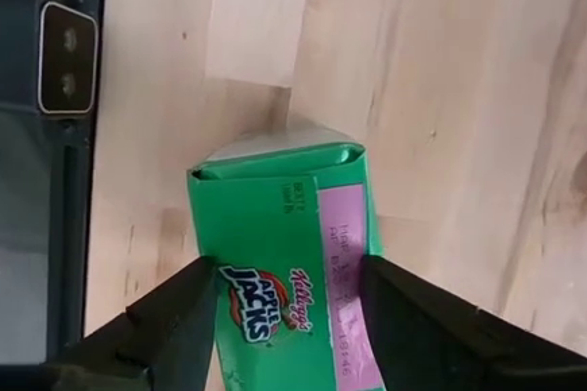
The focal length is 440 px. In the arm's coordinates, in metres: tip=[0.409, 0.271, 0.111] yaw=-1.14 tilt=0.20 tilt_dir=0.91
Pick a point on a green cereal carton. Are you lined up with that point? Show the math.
Green cereal carton: pixel (281, 202)
Where the gripper would land: (295, 272)
Gap right in the picture ≈ -0.004 m
Gap up in the picture ≈ 0.018 m
Picture right, in the arm's axes = (cos(yaw), sin(yaw)) = (cos(-1.14), sin(-1.14)) = (0.418, -0.909)
Picture up, in the arm's axes = (-sin(yaw), cos(yaw)) = (0.909, 0.418)
Move = gap right · picture right + gap up · picture up = -0.004 · (0.418, -0.909) + 0.018 · (0.909, 0.418) = (0.015, 0.011) m
Goal = tip + move = (0.409, 0.271) + (0.015, 0.011) = (0.424, 0.282) m
Distance to move = √(0.015² + 0.011²) = 0.019 m
Lined up (within 0.02 m)? 0.019 < 0.02, so yes
